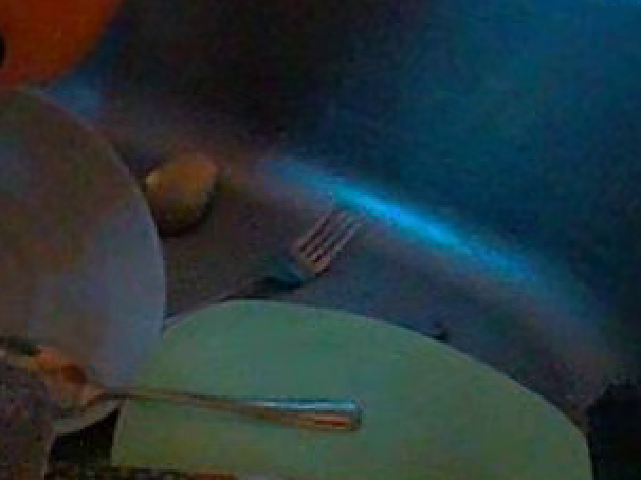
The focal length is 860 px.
In this picture, how far from the camera is pixel (83, 252)? Roughly is fine. Don't use digits.
Sixteen inches

Find the distance between pixel (576, 292) and the camera. Roughly is fine. Don't use digits.
Eighteen inches

Please compute the straight-line distance between pixel (553, 32) and pixel (193, 106). Roughly is fine. Don't use digits.
Eight inches

Guess how far pixel (284, 246) is from the lens. Roughly is fine. Don't use digits.
Twenty inches

